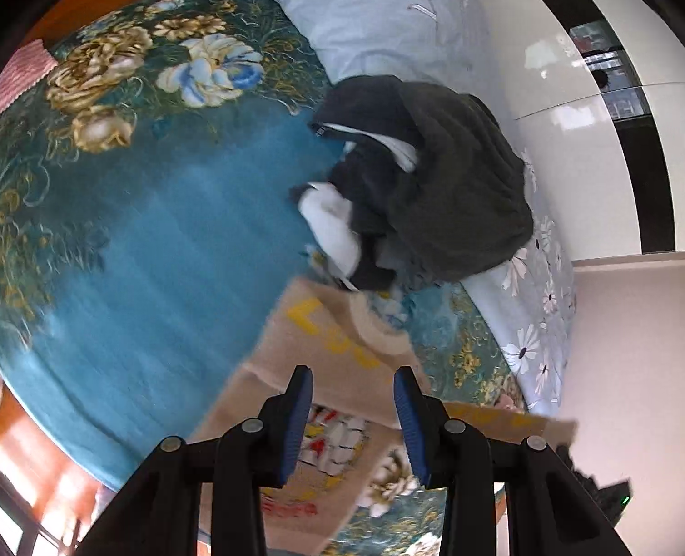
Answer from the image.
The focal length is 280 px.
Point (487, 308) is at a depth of 64.5 cm.
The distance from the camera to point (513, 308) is 68.4 cm.
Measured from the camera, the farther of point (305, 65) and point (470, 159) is point (305, 65).
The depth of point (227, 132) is 36.1 cm.
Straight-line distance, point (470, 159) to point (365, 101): 19.0 cm.
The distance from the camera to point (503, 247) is 34.6 cm.
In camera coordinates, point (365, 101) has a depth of 37.1 cm.
